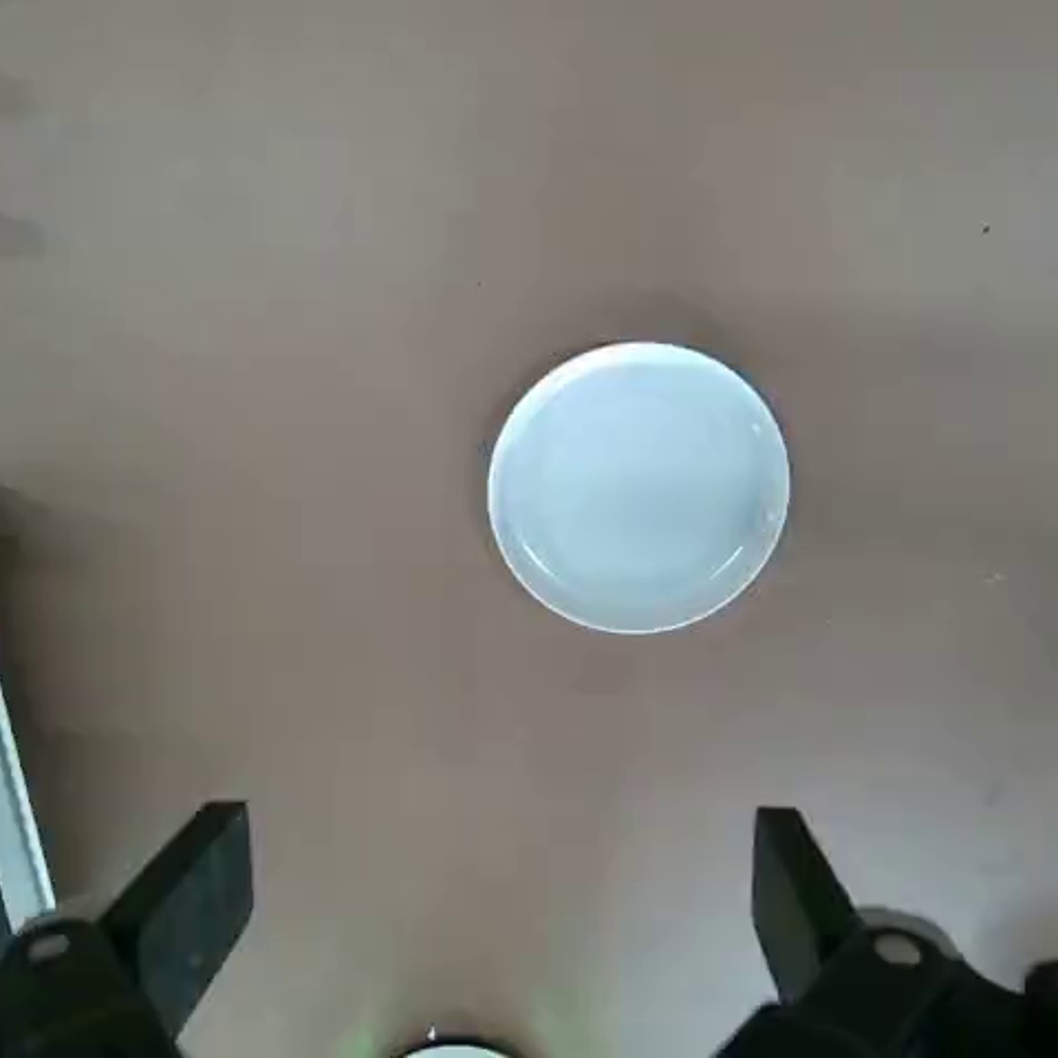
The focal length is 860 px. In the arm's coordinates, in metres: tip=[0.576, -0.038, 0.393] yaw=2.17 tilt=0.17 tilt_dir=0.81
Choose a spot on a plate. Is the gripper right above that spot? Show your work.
Plate: at (640, 463)
Going straight down, the gripper lands at: (526, 440)
Offset right in the picture: about 0.070 m
Offset up in the picture: about -0.016 m
Picture right, in the arm's axes = (cos(yaw), sin(yaw)) = (cos(2.17), sin(2.17)) = (-0.564, 0.826)
Picture up, in the arm's axes = (-sin(yaw), cos(yaw)) = (-0.826, -0.564)
Move = offset right * picture right + offset up * picture up = 0.070 * (-0.564, 0.826) + (-0.016) * (-0.826, -0.564) = (-0.026, 0.067) m
Goal = tip + move = (0.576, -0.038) + (-0.026, 0.067) = (0.550, 0.029) m
Length of the move = sqrt((-0.026)^2 + 0.067^2) = 0.072 m
Lined up (within 0.02 m)? 0.072 >= 0.02, so no
